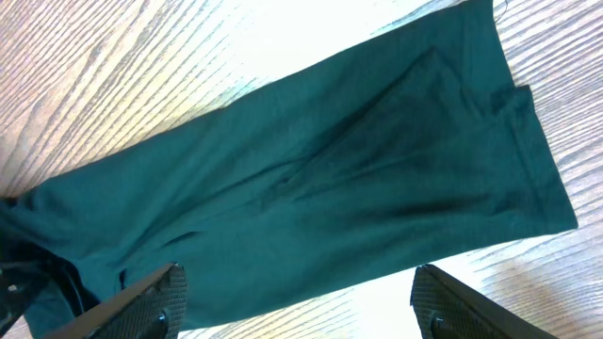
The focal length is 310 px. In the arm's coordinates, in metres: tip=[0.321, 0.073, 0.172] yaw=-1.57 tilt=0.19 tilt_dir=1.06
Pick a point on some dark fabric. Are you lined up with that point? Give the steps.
Dark fabric: pixel (371, 169)
Where the gripper would land: (335, 142)
Gap right in the image ≈ 0.032 m
Gap up in the image ≈ -0.022 m
Image right, in the arm's axes = (cos(yaw), sin(yaw)) = (cos(-1.57), sin(-1.57)) = (0.001, -1.000)
Image up, in the arm's axes = (-sin(yaw), cos(yaw)) = (1.000, 0.001)
Move = gap right · image right + gap up · image up = 0.032 · (0.001, -1.000) + (-0.022) · (1.000, 0.001) = (-0.022, -0.032) m
Goal = tip + move = (0.321, 0.073) + (-0.022, -0.032) = (0.299, 0.041) m
Length of the move = √((-0.022)² + (-0.032)²) = 0.039 m
Lined up (within 0.02 m)? 0.039 ≥ 0.02, so no
